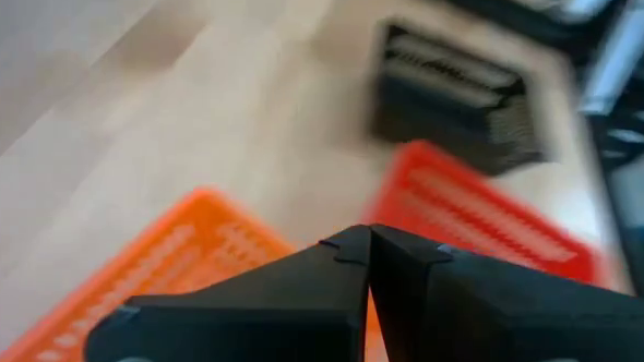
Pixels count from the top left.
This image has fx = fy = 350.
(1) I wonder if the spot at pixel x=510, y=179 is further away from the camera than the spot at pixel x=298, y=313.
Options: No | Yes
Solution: Yes
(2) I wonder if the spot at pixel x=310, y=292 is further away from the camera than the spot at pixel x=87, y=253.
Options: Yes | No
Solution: No
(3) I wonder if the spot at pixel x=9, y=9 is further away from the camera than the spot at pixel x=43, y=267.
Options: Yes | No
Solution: Yes
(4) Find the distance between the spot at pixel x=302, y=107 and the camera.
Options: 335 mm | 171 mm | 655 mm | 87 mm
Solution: 335 mm
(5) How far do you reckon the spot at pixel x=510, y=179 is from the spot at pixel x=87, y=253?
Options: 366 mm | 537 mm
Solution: 366 mm
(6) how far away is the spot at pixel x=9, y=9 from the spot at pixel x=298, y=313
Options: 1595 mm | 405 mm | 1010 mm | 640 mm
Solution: 405 mm
